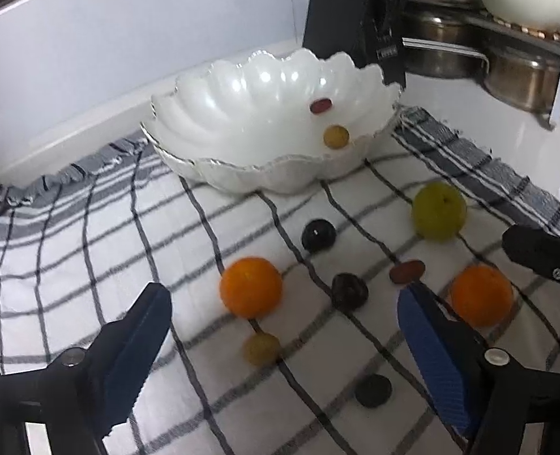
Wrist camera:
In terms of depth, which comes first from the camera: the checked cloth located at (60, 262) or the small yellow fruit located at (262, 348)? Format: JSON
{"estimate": "small yellow fruit"}
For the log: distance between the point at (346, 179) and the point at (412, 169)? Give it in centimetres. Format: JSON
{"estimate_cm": 7.4}
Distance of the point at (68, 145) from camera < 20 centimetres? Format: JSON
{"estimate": false}
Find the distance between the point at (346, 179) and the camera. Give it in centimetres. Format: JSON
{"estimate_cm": 34.4}
